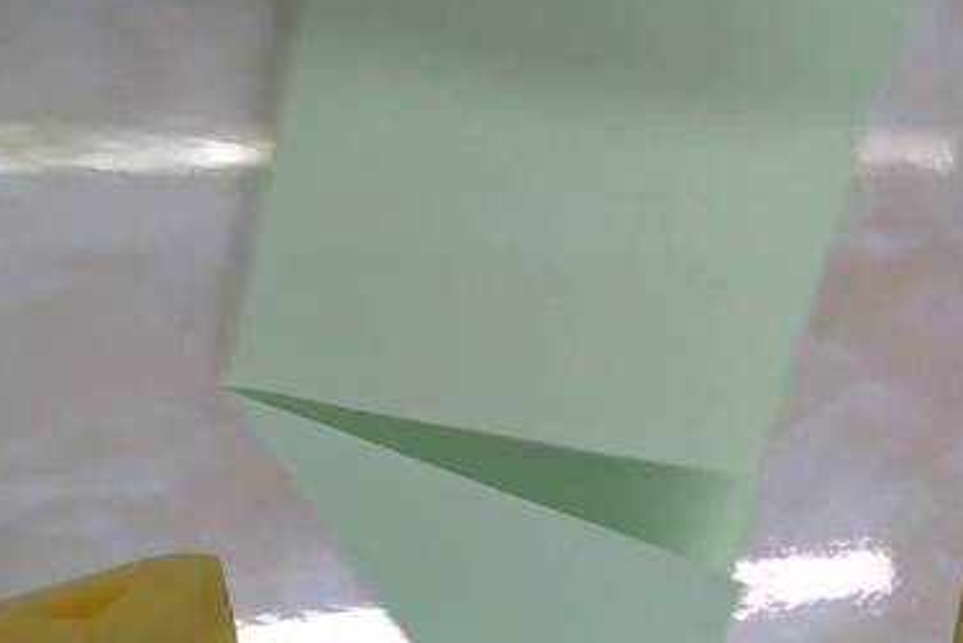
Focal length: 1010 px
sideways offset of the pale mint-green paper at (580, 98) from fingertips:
0.003 m left
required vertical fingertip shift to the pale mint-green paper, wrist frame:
0.015 m up
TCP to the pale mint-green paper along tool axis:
0.106 m
